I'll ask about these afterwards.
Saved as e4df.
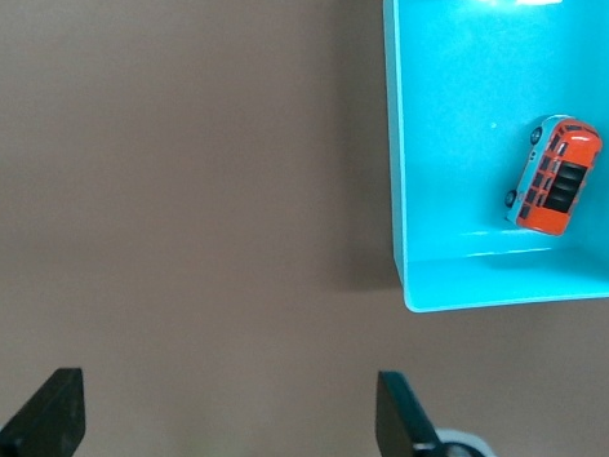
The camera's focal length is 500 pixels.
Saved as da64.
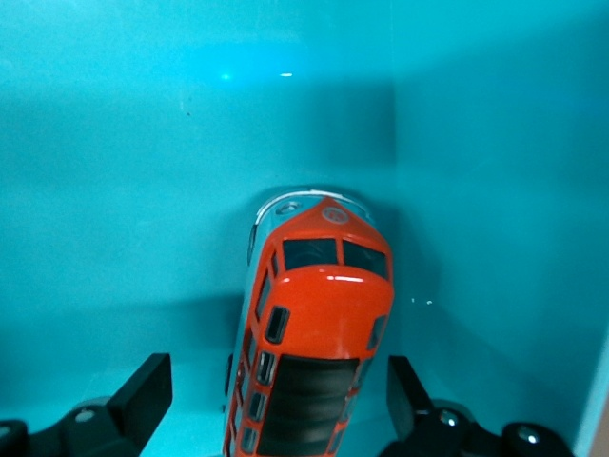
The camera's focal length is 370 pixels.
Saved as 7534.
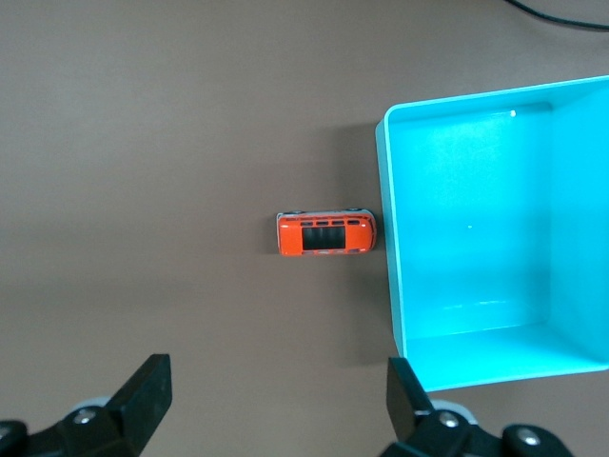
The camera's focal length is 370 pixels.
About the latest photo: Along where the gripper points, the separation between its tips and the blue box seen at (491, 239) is 32.6 centimeters.
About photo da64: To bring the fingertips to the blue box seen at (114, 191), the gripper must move 6.5 centimeters to the left, 7.7 centimeters up and 1.0 centimeters back.
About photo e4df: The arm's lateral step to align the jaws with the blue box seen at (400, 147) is 13.4 centimeters to the right.
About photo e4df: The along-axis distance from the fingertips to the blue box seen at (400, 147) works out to 29.8 centimeters.
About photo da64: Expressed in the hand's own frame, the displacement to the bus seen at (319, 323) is 1.4 centimeters to the right, 3.5 centimeters up and 4.3 centimeters back.
